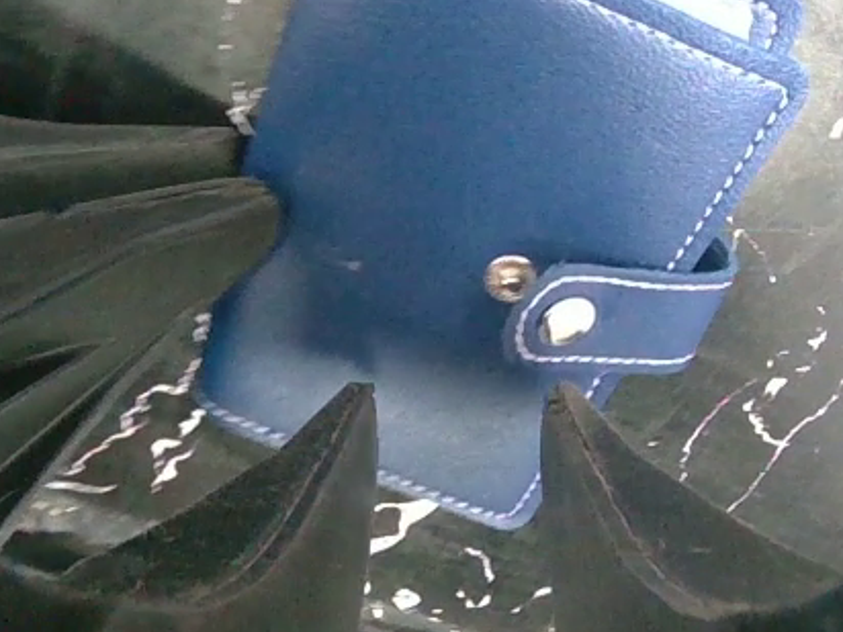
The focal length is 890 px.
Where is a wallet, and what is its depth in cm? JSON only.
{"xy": [535, 95], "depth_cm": 13.4}
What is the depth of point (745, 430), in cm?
19.4
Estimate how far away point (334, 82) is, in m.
0.138
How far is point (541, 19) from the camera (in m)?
0.129
